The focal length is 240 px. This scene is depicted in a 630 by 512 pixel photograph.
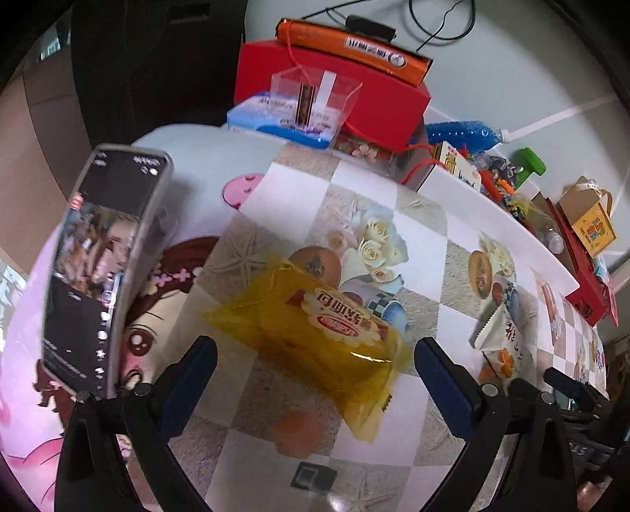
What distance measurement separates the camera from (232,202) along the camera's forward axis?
0.187m

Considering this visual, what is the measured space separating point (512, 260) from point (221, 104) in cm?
48.6

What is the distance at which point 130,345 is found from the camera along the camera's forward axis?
11.6 cm

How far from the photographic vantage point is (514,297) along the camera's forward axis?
209 millimetres

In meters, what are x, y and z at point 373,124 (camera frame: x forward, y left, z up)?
(0.314, -0.092, 0.224)

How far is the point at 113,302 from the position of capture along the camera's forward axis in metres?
0.098

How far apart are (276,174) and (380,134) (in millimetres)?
223

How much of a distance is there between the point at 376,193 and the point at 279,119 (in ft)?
0.544

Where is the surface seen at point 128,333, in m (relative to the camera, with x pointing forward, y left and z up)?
(0.119, 0.120, -0.040)

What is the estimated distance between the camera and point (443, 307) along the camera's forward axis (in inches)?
7.24

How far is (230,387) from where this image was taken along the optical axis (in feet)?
0.405

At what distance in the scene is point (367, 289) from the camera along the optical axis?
0.578 ft

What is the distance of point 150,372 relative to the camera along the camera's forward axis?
0.367 feet

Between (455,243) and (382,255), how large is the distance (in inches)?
3.53

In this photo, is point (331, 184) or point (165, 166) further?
point (331, 184)

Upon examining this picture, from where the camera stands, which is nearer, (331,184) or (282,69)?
(331,184)

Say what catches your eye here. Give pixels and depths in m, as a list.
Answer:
- yellow pack (315, 335): 0.106 m
- table (417, 252): 0.198 m

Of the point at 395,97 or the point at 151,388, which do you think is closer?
the point at 151,388
